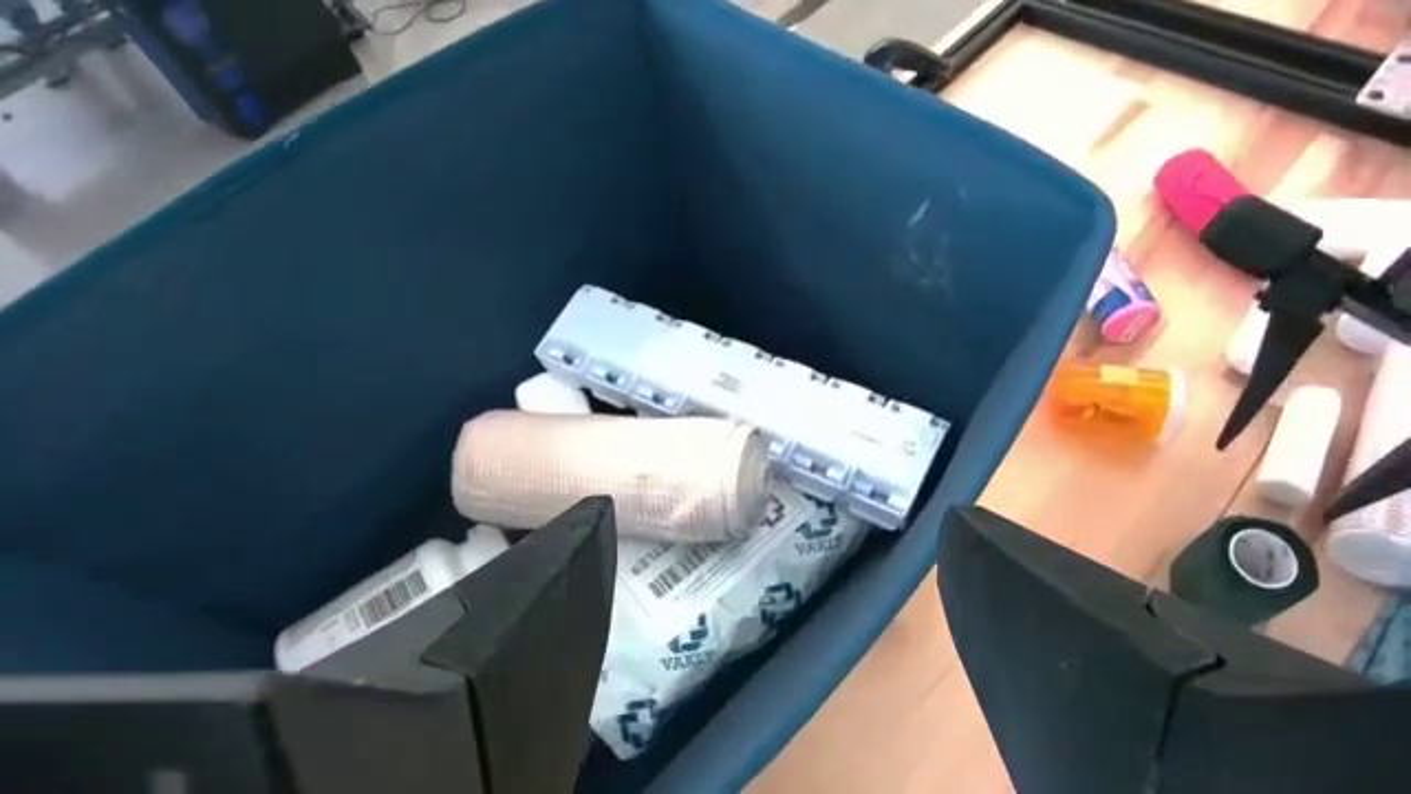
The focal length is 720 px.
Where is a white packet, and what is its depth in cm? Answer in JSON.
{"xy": [706, 607], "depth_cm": 33.9}
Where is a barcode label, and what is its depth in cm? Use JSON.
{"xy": [369, 609], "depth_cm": 38.6}
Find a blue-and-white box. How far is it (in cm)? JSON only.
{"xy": [750, 409], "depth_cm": 36.2}
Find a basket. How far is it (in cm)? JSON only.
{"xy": [660, 133], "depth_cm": 40.0}
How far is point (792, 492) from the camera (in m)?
0.36
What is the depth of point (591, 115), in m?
0.38
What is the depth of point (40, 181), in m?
2.38
